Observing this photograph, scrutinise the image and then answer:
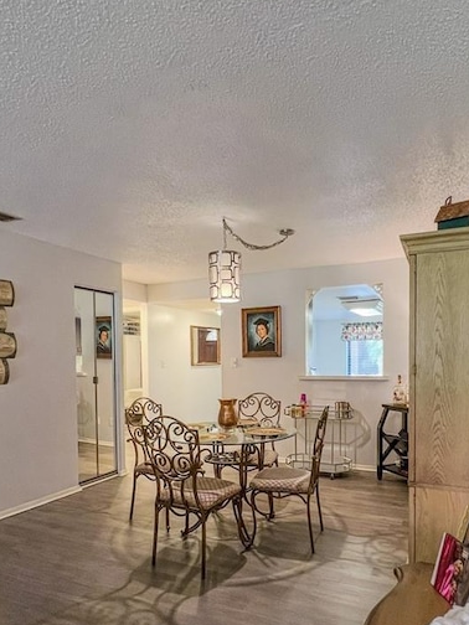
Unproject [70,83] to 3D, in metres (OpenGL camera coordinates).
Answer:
(-0.67, 0.91, -2.02)

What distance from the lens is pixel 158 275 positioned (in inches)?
247

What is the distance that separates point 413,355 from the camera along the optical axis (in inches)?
80.8

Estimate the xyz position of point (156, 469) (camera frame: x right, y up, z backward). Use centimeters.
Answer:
(-52, -108, -289)

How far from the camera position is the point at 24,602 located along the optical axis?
7.63 ft

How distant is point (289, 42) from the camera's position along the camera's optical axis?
5.71 feet

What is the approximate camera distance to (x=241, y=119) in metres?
2.26

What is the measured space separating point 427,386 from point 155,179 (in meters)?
2.06

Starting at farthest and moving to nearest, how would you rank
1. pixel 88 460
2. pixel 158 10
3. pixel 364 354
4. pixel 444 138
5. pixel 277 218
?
pixel 364 354, pixel 88 460, pixel 277 218, pixel 444 138, pixel 158 10

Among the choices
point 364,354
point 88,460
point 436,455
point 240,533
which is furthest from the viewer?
point 364,354

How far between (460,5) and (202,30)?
84 cm

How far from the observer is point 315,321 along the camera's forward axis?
857 centimetres

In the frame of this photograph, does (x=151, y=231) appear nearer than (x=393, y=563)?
No

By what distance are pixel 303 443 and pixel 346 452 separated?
55 centimetres

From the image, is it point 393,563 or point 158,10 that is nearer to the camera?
point 158,10

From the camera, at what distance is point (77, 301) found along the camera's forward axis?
491 cm

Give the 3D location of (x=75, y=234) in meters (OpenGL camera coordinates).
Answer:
(-1.43, 0.65, -4.24)

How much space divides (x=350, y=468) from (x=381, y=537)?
203 cm

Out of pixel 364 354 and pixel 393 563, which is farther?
pixel 364 354

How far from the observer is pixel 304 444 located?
17.6 ft

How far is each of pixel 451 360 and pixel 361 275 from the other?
11.4 ft

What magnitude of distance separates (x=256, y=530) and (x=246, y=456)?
0.57 metres

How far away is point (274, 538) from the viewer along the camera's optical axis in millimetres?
3123
